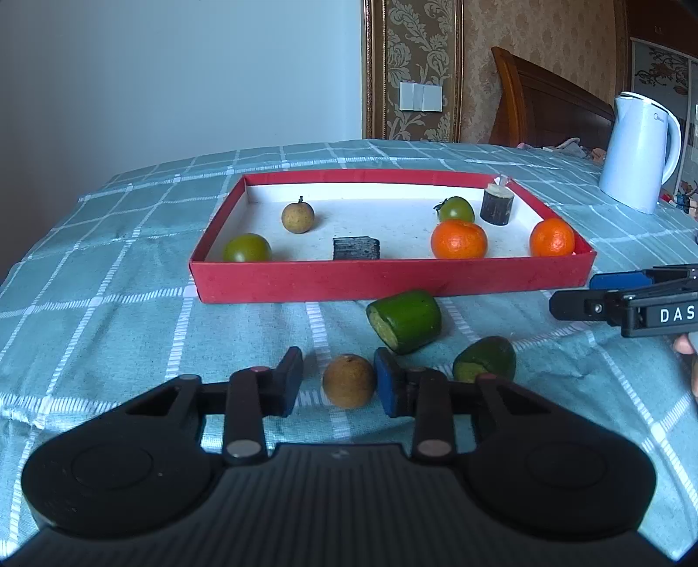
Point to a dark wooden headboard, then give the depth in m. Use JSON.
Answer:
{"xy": [545, 104], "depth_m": 1.108}

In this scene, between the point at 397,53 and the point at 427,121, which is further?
the point at 427,121

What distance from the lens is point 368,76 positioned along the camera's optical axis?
30.30 inches

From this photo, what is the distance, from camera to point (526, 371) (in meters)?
0.16

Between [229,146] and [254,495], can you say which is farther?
[229,146]

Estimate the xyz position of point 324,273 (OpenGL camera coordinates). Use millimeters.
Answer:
(-9, 1, -198)

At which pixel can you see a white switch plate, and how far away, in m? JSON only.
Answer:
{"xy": [421, 97], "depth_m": 0.879}

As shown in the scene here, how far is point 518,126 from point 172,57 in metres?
1.18

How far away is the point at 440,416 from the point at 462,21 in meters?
1.22

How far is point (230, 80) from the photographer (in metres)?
0.70

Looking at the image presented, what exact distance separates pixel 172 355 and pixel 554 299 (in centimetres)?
24.0

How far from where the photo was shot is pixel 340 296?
21.1cm

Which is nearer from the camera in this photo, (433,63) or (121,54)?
(121,54)

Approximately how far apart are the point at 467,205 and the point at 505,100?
3.592 ft

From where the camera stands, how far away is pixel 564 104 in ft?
3.94

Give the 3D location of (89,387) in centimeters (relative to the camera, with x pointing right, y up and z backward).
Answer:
(-15.0, -6.6, -14.3)

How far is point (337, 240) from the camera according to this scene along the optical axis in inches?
8.29

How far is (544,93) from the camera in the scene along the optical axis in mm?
1093

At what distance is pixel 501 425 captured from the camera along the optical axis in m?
0.07
